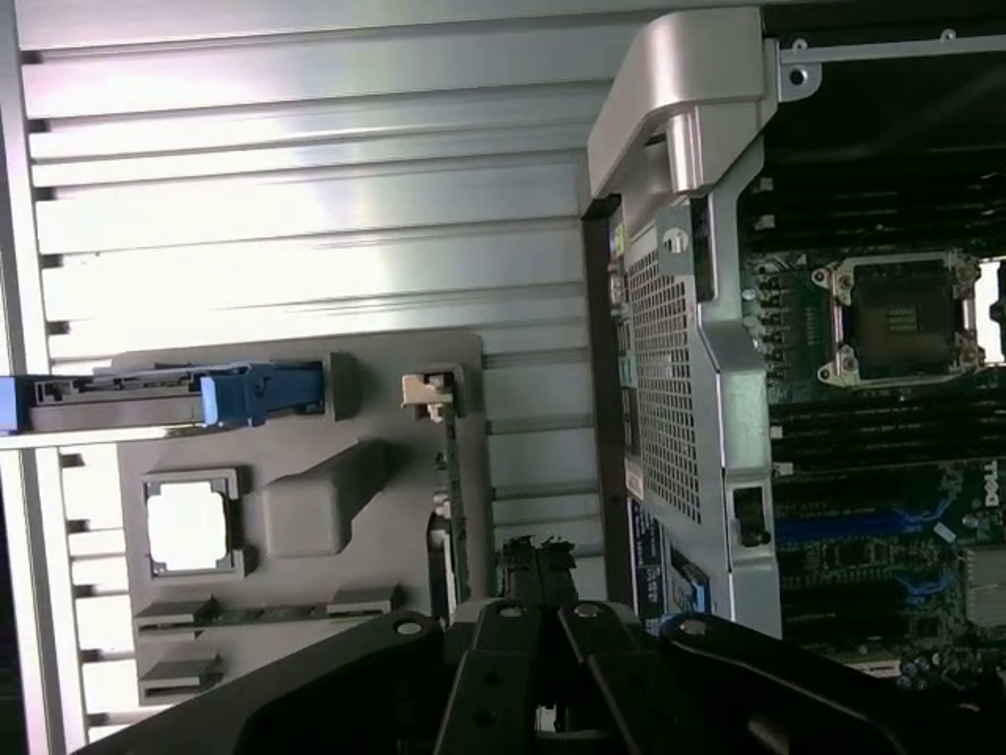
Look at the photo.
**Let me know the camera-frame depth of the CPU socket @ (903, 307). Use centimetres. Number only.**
35

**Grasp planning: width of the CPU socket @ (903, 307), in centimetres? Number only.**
8

